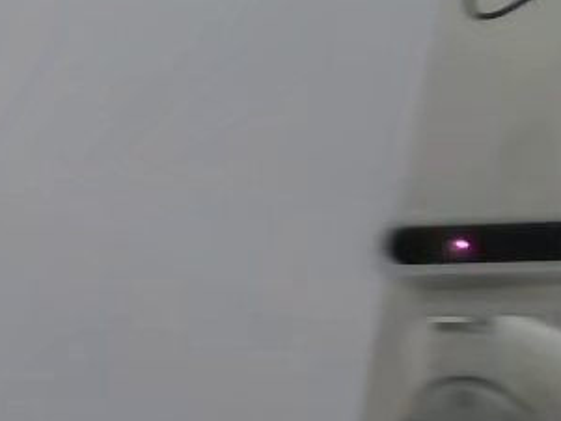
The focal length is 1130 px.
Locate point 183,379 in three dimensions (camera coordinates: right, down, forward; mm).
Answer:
(-78, 137, 909)

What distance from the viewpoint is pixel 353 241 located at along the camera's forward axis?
0.926m

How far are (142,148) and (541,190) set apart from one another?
4.163 ft

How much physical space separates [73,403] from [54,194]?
6.75 inches

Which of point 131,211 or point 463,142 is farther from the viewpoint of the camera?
point 463,142

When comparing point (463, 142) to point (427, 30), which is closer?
point (427, 30)

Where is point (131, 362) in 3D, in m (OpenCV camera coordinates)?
(-0.120, 0.123, 0.909)

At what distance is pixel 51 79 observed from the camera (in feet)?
3.030

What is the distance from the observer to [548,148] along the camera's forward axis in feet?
6.749

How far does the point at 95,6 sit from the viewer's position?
3.037ft

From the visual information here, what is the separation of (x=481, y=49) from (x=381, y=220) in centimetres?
117.6

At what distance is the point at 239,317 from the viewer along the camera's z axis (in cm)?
91.5

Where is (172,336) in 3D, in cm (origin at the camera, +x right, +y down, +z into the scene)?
(-8.7, 10.2, 91.2)

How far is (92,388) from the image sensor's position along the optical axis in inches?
35.71

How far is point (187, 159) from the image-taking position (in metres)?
0.923

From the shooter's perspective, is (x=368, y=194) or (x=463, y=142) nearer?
(x=368, y=194)

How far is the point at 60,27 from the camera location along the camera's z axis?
925mm

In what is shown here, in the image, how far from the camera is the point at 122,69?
3.035ft

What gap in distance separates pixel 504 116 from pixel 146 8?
1.220 meters

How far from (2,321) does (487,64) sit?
4.310 ft

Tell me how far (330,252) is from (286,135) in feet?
0.335
